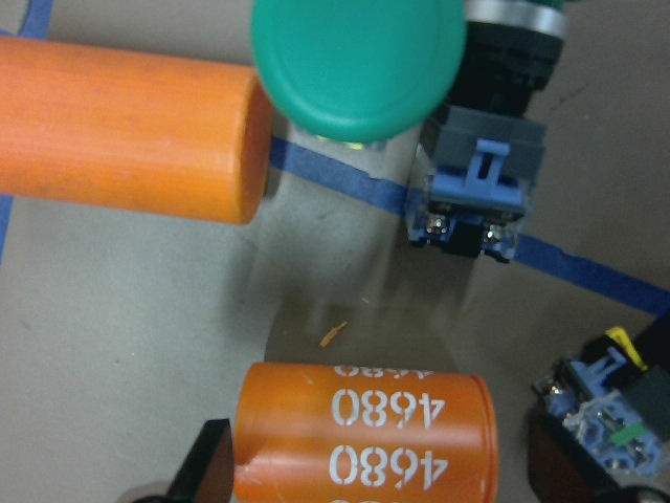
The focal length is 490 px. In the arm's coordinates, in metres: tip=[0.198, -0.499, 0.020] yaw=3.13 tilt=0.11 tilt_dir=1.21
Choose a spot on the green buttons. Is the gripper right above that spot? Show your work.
Green buttons: at (356, 63)
Spot straight below the gripper: (375, 427)
Gap right in the image: about -0.004 m
Gap up in the image: about 0.105 m
Image right, in the arm's axes = (cos(yaw), sin(yaw)) = (cos(3.13), sin(3.13)) = (-1.000, 0.012)
Image up, in the arm's axes = (-sin(yaw), cos(yaw)) = (-0.012, -1.000)
Move = gap right * image right + gap up * image up = -0.004 * (-1.000, 0.012) + 0.105 * (-0.012, -1.000) = (0.003, -0.105) m
Target = tip + move = (0.198, -0.499) + (0.003, -0.105) = (0.201, -0.604) m
Length of the move = sqrt(0.003^2 + (-0.105)^2) = 0.105 m
Lined up (within 0.02 m)? 0.105 >= 0.02, so no
